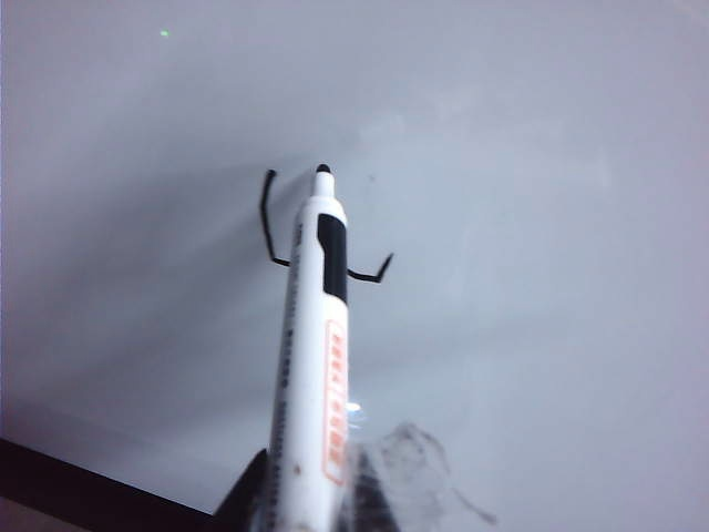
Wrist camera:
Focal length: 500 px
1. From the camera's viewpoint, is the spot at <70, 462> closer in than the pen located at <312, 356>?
no
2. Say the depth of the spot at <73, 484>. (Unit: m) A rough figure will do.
0.39 m, roughly.
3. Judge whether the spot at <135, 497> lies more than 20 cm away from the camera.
yes
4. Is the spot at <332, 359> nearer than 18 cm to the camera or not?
yes
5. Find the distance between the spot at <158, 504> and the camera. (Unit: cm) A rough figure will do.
Close to 38 cm.
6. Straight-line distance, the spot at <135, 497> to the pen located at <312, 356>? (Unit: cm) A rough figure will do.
36 cm
